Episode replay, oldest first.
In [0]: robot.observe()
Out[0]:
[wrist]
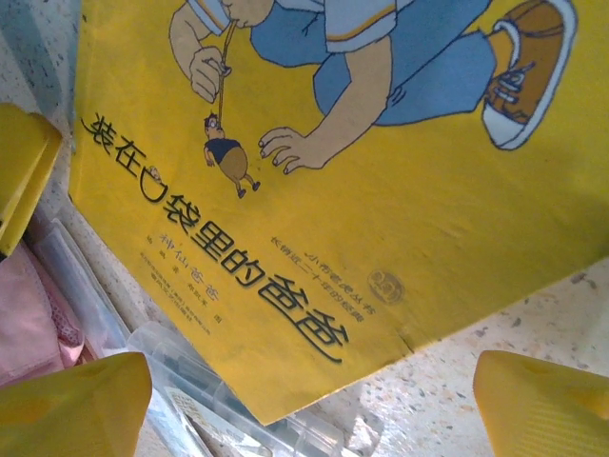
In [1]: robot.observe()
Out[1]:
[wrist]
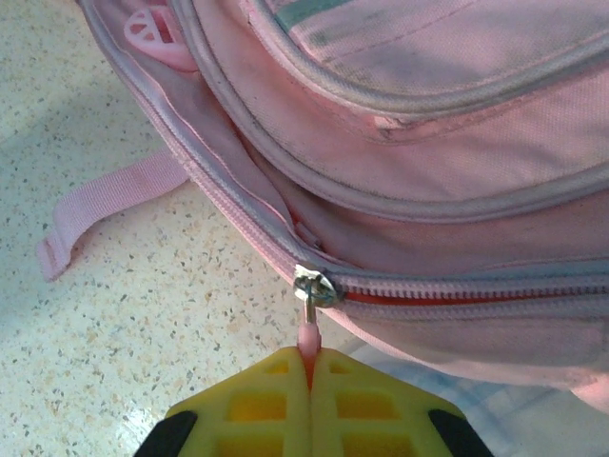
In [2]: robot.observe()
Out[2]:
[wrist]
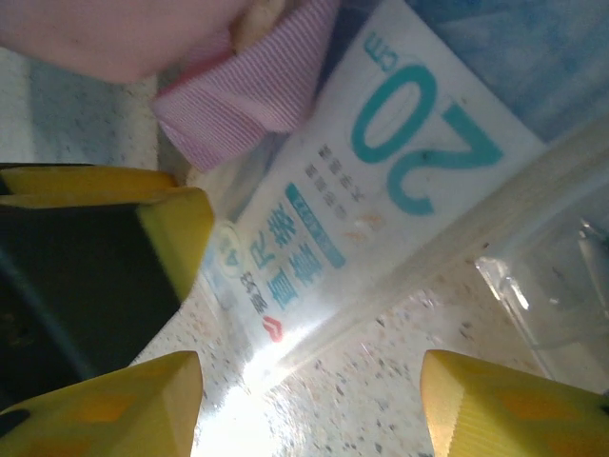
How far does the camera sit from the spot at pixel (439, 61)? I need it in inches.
Approximately 3.4 inches.
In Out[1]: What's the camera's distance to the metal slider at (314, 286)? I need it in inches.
Roughly 3.9 inches from the viewpoint.
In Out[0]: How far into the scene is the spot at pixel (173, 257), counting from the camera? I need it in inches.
5.9 inches, roughly.
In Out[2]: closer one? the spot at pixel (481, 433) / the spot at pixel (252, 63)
the spot at pixel (481, 433)
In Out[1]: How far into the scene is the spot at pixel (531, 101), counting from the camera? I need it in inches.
The camera is 3.9 inches from the spot at pixel (531, 101).
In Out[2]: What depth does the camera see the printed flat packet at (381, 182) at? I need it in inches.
I'd say 4.1 inches.
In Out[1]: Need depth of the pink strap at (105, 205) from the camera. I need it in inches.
Roughly 8.0 inches.
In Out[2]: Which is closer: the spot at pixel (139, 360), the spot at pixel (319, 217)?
Going with the spot at pixel (319, 217).
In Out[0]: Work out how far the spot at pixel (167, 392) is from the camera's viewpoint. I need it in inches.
The spot at pixel (167, 392) sits about 8.5 inches away.
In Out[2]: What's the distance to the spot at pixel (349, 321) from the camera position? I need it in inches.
Looks like 4.8 inches.
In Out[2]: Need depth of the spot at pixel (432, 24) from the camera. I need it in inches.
The camera is 3.3 inches from the spot at pixel (432, 24).
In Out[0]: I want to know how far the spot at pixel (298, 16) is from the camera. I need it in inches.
It's roughly 3.3 inches from the lens.
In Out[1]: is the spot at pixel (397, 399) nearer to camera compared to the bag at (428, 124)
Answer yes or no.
Yes.
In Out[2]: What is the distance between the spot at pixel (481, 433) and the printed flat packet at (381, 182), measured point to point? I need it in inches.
They're about 2.5 inches apart.
